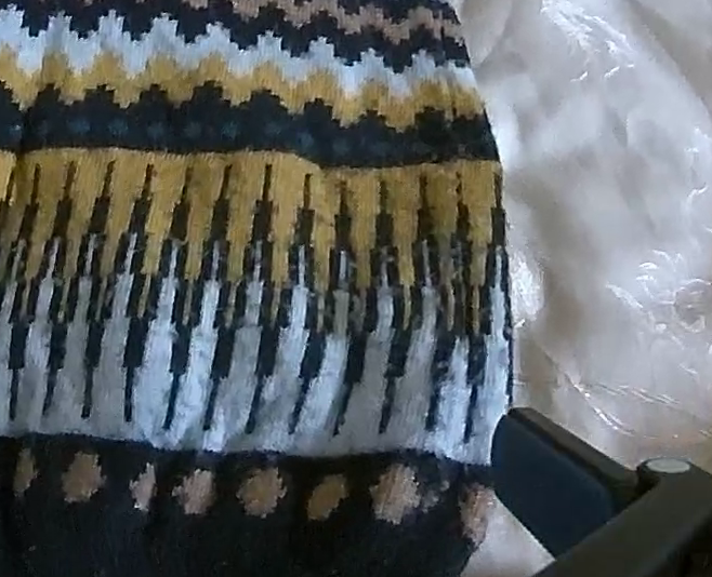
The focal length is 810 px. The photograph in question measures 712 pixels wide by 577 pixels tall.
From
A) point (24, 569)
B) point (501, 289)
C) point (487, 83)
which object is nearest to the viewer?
point (24, 569)

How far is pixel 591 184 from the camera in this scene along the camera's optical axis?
275 mm

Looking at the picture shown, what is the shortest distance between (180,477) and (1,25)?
0.162m

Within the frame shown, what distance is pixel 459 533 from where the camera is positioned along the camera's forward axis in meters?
0.201

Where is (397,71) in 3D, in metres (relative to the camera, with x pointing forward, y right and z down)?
(0.270, 0.015, -0.074)

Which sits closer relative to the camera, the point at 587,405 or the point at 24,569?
the point at 24,569

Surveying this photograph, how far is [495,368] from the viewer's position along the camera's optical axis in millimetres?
222

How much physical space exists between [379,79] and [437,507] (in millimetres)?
143

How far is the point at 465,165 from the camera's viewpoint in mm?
252

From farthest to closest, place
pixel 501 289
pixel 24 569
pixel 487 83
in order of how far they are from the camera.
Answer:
pixel 487 83 → pixel 501 289 → pixel 24 569

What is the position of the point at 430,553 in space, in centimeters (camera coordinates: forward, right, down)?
(19.8, 2.0, 6.8)

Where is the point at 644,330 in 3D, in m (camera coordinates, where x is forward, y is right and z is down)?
(0.246, 0.093, 0.014)

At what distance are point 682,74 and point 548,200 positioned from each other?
9.4 cm

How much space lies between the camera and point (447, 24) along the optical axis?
284 mm

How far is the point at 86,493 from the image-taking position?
0.616ft

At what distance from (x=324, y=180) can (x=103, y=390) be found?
0.302ft

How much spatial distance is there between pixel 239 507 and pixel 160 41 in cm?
15.4

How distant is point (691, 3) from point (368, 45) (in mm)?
161

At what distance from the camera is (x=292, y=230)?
233mm

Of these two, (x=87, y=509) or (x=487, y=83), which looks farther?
(x=487, y=83)

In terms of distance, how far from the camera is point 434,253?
9.29 inches

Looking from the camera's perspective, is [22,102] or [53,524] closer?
[53,524]

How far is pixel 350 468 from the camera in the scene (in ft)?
0.663
